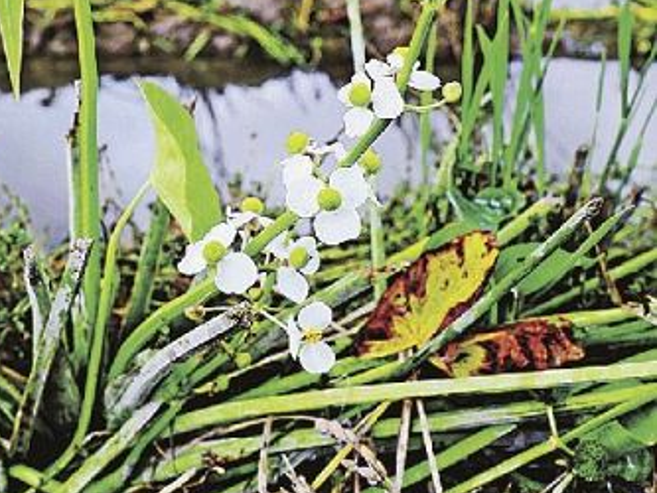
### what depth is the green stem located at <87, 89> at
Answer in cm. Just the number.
89.0

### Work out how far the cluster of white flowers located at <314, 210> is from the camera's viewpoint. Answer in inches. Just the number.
31.9

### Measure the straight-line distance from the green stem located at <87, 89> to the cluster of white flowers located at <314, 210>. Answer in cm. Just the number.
13.3

